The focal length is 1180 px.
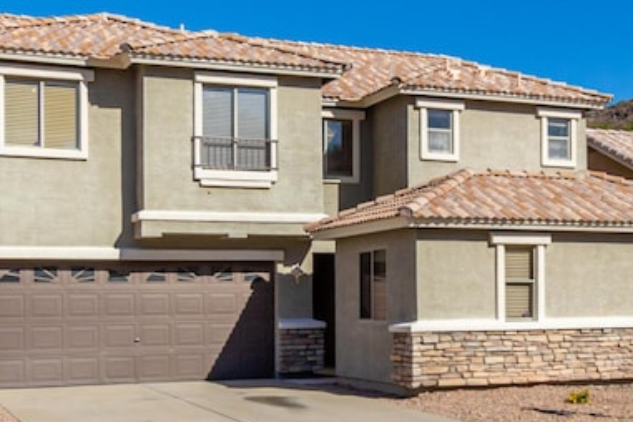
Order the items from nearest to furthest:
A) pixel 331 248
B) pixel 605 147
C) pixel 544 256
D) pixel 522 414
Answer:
pixel 522 414 < pixel 544 256 < pixel 331 248 < pixel 605 147

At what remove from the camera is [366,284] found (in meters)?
21.4

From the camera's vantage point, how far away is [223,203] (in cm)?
2227

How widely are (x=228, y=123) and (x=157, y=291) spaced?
351 cm

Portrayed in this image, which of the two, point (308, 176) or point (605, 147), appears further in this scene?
point (605, 147)

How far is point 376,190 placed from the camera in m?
25.1

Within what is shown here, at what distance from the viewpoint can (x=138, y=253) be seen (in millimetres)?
22407

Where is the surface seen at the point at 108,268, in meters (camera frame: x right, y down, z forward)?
(-3.92, 1.08, 22.42)

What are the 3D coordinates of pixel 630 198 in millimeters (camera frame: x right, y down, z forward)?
(5920, -236, 22093)

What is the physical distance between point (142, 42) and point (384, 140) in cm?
548

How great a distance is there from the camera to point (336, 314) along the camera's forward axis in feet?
74.4

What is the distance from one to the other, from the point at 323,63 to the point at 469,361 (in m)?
6.74

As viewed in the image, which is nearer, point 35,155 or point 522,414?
point 522,414

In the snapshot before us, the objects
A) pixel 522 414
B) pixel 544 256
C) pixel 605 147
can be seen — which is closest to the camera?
pixel 522 414

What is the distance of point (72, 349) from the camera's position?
22.1 m

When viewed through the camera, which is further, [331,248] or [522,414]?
[331,248]

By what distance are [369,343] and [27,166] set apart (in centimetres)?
696

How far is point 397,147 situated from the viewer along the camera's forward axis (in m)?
24.2

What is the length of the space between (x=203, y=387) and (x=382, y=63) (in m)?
9.73

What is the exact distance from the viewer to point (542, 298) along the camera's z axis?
20216mm

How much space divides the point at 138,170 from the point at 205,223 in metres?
1.59

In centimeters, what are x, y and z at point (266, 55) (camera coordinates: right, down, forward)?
(-95, -296, 2257)

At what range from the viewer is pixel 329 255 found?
25042 mm
